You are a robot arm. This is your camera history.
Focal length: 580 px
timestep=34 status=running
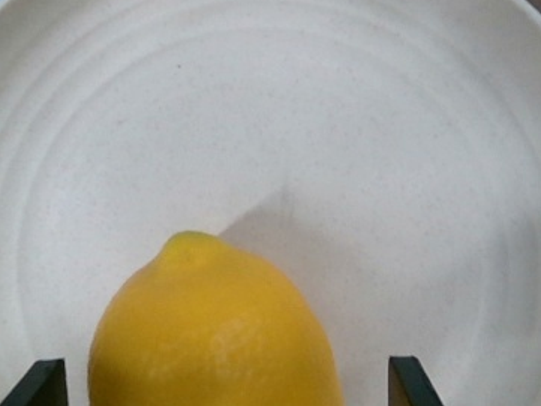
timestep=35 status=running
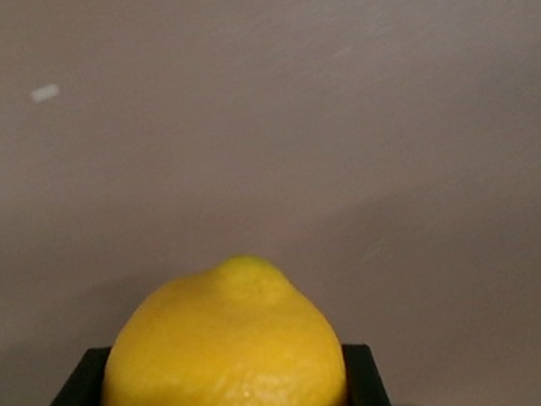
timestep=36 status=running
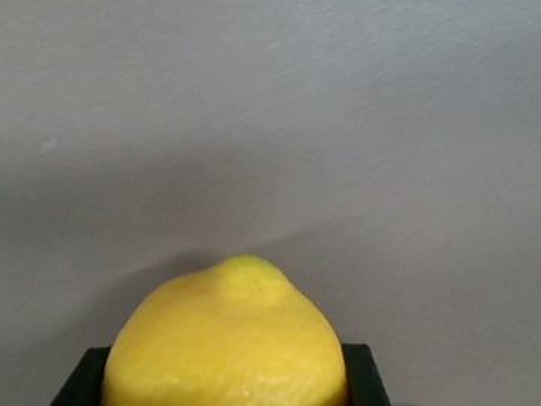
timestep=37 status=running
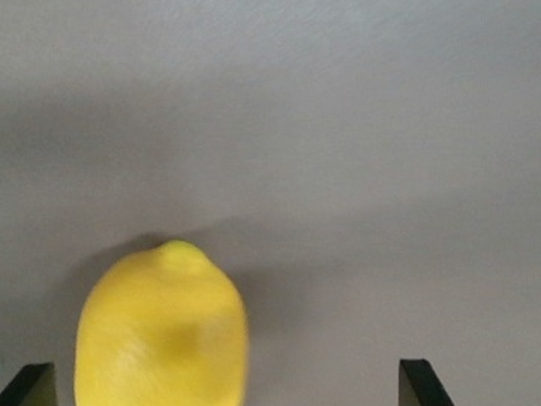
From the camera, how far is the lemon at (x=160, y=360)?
Around 202 mm.
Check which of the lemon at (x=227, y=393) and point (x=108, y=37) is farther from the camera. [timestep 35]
Point (x=108, y=37).
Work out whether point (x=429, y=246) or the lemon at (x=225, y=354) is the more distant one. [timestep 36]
Point (x=429, y=246).
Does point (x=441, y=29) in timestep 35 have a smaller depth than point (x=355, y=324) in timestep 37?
Yes.
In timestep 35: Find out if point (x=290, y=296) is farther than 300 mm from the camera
No.
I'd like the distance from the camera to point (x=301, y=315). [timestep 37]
Around 264 mm.
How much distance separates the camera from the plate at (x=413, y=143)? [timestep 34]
Around 173 mm.
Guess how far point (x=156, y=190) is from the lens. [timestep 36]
Around 175 mm.
